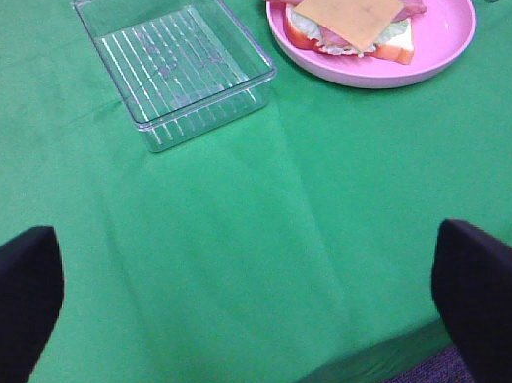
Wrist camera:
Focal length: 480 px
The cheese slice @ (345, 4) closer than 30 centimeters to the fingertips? no
